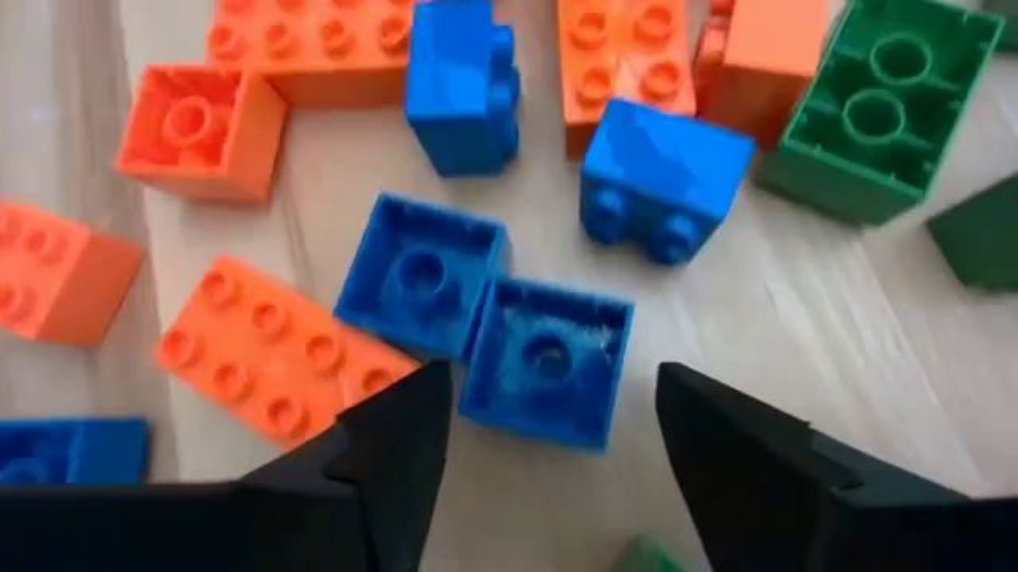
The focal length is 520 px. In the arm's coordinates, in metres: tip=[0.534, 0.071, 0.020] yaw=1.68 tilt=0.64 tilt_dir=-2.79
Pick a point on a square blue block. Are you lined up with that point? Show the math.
Square blue block: at (546, 358)
Spot straight below the gripper: (560, 377)
Offset right in the picture ≈ -0.003 m
Offset up in the picture ≈ 0.005 m
Picture right, in the arm's axes = (cos(yaw), sin(yaw)) = (cos(1.68), sin(1.68)) = (-0.109, 0.994)
Picture up, in the arm's axes = (-sin(yaw), cos(yaw)) = (-0.994, -0.109)
Move = offset right · picture right + offset up · picture up = -0.003 · (-0.109, 0.994) + 0.005 · (-0.994, -0.109) = (-0.005, -0.004) m
Target = tip + move = (0.534, 0.071) + (-0.005, -0.004) = (0.529, 0.067) m
Length of the move = √((-0.005)² + (-0.004)²) = 0.006 m
Lined up (within 0.02 m)? 0.006 < 0.02, so yes
